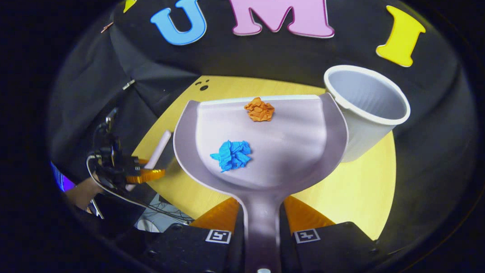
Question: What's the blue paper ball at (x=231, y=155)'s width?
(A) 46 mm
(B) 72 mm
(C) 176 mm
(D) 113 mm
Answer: A

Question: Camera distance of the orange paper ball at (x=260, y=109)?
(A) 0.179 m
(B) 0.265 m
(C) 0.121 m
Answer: A

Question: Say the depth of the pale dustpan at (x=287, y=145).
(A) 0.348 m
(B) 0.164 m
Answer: B

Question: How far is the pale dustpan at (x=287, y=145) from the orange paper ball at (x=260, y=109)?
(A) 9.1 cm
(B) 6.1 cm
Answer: B

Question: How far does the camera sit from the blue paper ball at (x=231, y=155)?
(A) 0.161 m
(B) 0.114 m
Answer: A

